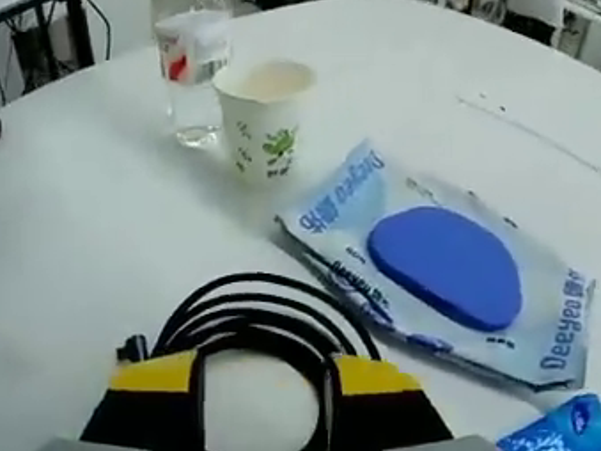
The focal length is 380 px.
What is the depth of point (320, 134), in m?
0.348
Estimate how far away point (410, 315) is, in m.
0.194
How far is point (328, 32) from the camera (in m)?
0.607
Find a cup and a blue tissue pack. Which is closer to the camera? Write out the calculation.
Cup: at (263, 114), depth ≈ 23.9 cm
Blue tissue pack: at (518, 331), depth ≈ 17.7 cm
Compare the depths: 17.7 < 23.9
Answer: blue tissue pack
